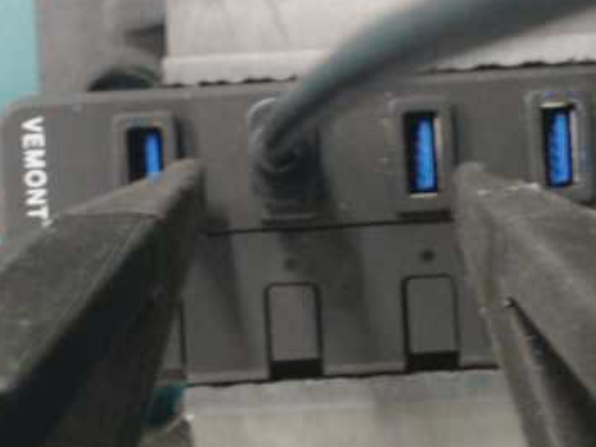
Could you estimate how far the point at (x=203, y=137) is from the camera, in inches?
The point at (x=203, y=137) lies at roughly 6.5 in from the camera.
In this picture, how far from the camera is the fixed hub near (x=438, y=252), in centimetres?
The camera sees the fixed hub near (x=438, y=252) at a depth of 16.6 cm.
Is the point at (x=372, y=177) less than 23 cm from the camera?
Yes
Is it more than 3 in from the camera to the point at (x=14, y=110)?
Yes
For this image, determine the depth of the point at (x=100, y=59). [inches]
The camera sees the point at (x=100, y=59) at a depth of 8.3 in.
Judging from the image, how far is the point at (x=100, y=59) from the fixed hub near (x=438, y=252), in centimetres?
A straight line from the point at (x=100, y=59) to the fixed hub near (x=438, y=252) would be 8.3 cm long.
